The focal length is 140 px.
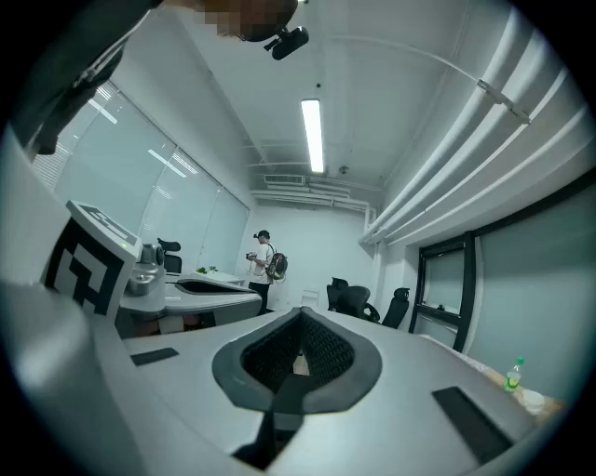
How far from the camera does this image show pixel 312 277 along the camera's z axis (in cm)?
294.8

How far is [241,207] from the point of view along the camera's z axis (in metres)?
2.989

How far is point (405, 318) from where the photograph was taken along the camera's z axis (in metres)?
1.568

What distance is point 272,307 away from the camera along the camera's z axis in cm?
296.5

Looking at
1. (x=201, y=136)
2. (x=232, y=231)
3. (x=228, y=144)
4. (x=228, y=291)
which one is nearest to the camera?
(x=228, y=291)

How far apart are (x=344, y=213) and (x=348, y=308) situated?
9.148 ft

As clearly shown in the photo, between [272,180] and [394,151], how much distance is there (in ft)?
7.625

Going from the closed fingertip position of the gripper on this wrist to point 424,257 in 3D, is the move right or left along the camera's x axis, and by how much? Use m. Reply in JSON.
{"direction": "right", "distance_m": 1.810}

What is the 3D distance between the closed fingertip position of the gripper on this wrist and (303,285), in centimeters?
299.6

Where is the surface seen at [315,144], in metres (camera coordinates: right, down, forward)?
(0.199, -1.235, 1.623)

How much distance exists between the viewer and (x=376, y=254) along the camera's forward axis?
2536 mm

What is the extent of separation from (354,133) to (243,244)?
3133 millimetres

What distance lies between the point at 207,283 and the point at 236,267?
10.896 feet

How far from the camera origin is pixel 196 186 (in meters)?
1.784

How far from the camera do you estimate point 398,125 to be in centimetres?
136.8

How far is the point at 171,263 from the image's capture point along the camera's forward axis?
1417mm

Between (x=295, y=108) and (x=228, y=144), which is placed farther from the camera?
(x=228, y=144)

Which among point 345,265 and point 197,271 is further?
point 345,265

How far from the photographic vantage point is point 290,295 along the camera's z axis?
2.954 m

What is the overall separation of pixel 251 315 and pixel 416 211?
172.5 centimetres

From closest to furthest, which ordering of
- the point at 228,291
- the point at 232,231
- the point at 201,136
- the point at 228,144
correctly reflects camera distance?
1. the point at 228,291
2. the point at 201,136
3. the point at 228,144
4. the point at 232,231

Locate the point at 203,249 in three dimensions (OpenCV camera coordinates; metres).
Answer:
(-1.651, 0.178, 2.135)

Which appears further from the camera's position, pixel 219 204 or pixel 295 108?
pixel 219 204

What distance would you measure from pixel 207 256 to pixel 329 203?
261.3 centimetres

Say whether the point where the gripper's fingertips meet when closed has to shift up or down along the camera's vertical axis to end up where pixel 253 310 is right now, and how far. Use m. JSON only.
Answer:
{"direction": "down", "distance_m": 0.024}

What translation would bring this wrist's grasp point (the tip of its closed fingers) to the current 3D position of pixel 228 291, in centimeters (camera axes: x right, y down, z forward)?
(-7.6, 0.8, 4.2)

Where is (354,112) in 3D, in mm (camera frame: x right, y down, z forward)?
(728, -1697, 1439)
